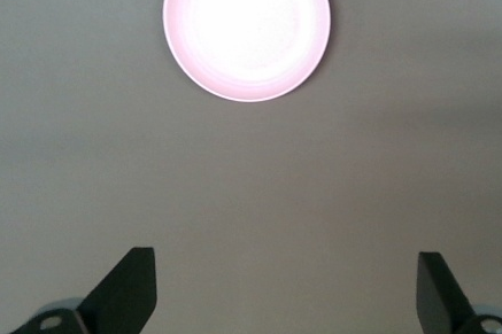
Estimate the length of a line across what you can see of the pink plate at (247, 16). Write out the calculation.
Real size ~ 20.1 cm
Edges: (162, 17), (330, 17)
Apparent size = 330 - 162 = 168 px
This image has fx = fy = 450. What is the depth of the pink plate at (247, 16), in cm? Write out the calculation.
Depth = focal length * real size / apparent size = 450 * 20.1 / 168 = 53.8 cm
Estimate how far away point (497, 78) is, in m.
0.564
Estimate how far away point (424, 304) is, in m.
0.141
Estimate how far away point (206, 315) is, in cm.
64.4
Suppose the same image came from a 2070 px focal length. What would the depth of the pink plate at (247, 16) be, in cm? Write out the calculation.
Depth = focal length * real size / apparent size = 2070 * 20.1 / 168 = 247.7 cm
